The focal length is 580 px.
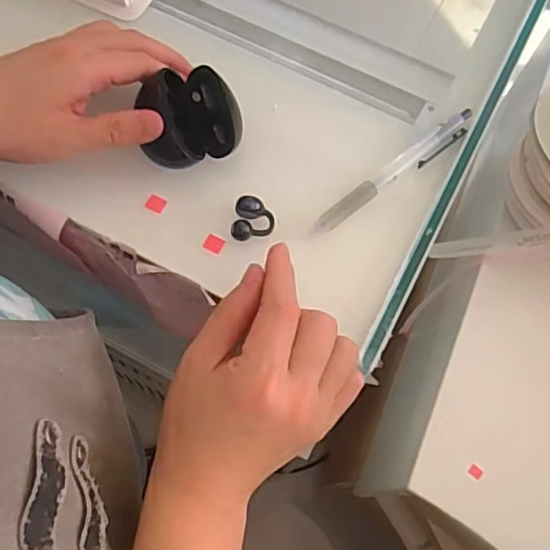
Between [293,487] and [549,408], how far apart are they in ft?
2.950

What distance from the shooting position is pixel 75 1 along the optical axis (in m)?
0.432

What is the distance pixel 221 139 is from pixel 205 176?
0.085ft

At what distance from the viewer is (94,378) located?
301mm

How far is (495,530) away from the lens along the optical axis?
532 mm

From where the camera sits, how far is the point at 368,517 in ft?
4.285

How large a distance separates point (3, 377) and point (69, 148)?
14.9cm

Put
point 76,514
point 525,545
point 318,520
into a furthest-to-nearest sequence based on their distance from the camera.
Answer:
1. point 318,520
2. point 525,545
3. point 76,514

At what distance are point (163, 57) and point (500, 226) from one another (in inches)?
16.93

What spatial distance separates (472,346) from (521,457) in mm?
114

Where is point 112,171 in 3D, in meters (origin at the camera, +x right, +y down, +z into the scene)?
(-0.103, -0.066, 0.371)

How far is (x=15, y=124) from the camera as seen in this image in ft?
1.077

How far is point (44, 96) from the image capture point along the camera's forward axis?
1.075 feet

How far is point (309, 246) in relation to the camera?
355 mm

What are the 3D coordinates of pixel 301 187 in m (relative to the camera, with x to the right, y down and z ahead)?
(0.017, -0.057, 0.377)

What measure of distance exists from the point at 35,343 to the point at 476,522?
441mm

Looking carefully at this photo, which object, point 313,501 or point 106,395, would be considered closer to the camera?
point 106,395

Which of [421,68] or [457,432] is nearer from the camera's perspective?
[457,432]

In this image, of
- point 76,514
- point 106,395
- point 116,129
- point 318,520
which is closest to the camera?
point 76,514

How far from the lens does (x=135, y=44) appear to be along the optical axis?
1.195 ft

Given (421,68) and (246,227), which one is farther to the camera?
(421,68)

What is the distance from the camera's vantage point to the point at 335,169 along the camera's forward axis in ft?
1.252

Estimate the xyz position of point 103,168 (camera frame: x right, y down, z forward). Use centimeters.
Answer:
(-10.9, -6.8, 37.1)
